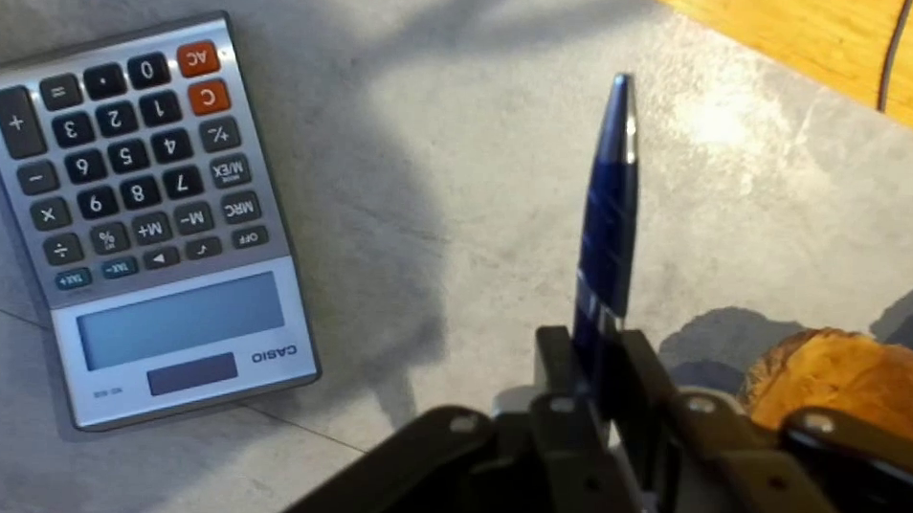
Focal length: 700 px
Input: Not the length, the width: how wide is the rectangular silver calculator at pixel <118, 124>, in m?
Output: Looks like 0.100 m.
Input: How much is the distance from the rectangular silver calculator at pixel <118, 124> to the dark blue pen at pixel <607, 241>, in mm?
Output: About 204 mm apart.
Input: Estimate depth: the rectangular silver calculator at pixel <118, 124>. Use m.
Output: About 0.266 m from the camera.
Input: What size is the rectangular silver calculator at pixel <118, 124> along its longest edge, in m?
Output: Probably 0.143 m.
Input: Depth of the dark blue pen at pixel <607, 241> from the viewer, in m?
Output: Maybe 0.154 m.
